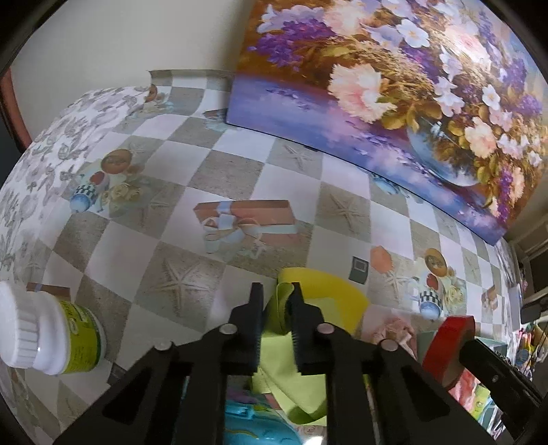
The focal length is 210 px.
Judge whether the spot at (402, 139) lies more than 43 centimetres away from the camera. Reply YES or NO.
NO.

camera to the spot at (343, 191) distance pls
About 23.4 centimetres.

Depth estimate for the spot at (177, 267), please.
About 16.4 centimetres.

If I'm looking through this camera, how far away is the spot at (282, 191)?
About 21.7 centimetres.

